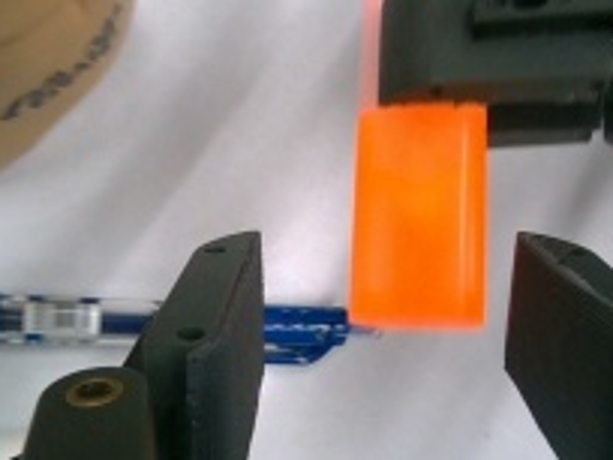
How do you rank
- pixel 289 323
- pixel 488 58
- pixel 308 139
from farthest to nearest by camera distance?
pixel 308 139
pixel 289 323
pixel 488 58

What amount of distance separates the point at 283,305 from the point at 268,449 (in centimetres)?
3.9

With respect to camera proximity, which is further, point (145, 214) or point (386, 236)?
point (145, 214)

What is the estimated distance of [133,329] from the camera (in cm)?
16.1

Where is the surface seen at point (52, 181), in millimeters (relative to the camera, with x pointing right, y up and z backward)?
(-64, 12, -169)

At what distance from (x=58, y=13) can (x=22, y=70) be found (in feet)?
0.045

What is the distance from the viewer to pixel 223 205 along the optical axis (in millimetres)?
182

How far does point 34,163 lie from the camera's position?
16.8 centimetres

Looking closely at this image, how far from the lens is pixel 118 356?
0.544 feet

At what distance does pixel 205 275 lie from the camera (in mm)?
96

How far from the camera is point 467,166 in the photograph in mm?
115

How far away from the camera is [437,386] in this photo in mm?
192

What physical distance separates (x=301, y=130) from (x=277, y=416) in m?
0.082

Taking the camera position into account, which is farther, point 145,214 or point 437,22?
point 145,214

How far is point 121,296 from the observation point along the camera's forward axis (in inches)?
6.65

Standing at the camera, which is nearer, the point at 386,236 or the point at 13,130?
the point at 386,236

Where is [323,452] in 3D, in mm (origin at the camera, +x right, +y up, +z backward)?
(5, -62, -178)

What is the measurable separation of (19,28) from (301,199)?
9.3 centimetres

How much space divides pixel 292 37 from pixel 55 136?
0.074 metres

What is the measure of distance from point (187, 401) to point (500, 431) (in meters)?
0.149

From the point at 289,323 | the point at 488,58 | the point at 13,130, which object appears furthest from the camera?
the point at 289,323

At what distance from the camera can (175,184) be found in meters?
0.179

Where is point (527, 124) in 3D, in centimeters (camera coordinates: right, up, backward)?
(4.4, 2.1, -12.9)
